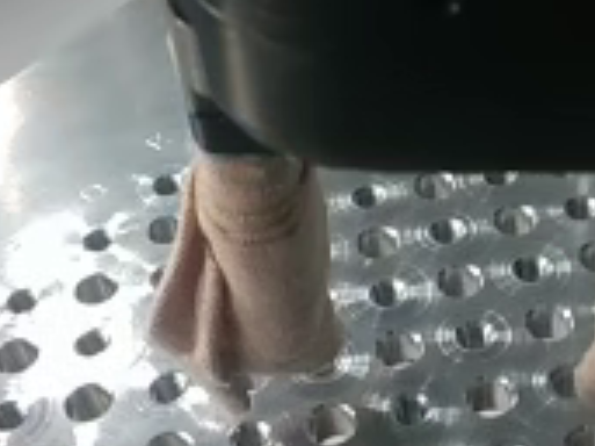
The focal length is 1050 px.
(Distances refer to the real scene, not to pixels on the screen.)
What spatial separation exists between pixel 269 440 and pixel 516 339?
49 mm

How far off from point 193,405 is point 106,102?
0.097 m

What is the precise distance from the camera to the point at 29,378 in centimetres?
20.3

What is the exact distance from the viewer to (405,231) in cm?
21.5

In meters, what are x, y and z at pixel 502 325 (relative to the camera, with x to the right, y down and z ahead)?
(0.038, 0.019, 0.194)

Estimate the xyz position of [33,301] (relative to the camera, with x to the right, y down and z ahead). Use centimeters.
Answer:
(-5.2, 1.6, 21.7)

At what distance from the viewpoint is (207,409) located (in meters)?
0.191

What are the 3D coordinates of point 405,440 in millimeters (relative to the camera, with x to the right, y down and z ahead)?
(18, 37, 179)

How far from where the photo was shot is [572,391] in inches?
7.12

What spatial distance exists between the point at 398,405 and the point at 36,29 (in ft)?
0.526

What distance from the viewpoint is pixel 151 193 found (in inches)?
9.28

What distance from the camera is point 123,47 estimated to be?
279 millimetres

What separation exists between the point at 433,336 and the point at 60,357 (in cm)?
7.0

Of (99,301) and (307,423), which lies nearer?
(307,423)

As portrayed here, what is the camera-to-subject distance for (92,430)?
7.54 inches

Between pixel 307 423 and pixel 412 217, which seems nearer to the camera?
pixel 307 423

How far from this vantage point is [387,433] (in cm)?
18.0

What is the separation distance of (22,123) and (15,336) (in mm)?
68

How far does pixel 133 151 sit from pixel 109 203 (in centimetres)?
1.7

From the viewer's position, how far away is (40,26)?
0.293 m
